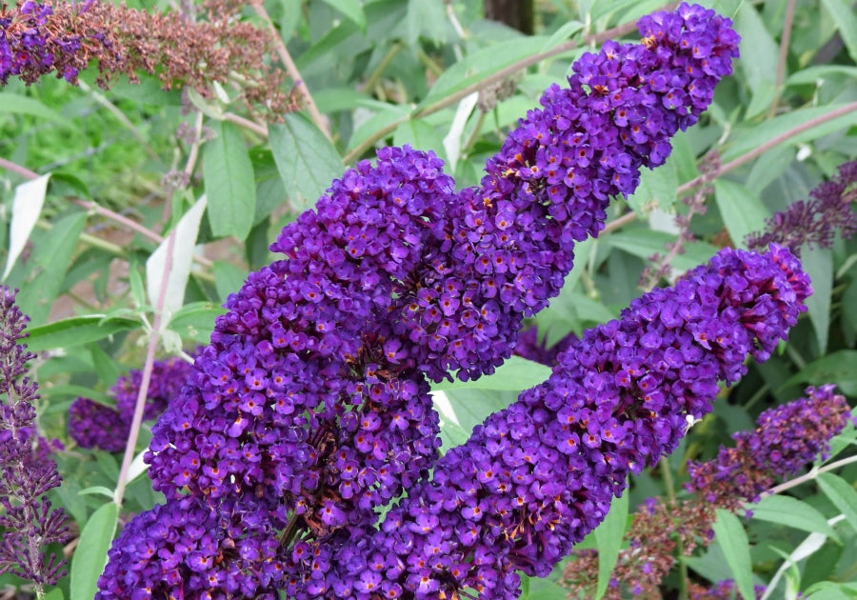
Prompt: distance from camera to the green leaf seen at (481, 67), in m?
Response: 0.733 m, roughly.

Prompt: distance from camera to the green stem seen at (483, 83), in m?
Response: 0.700 m, roughly.

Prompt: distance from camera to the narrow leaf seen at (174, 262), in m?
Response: 0.712 m, roughly.

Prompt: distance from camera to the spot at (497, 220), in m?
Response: 0.520 m, roughly.

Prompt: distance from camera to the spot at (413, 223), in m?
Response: 0.521 m, roughly.

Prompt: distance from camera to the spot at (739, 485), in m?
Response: 0.629 m, roughly.

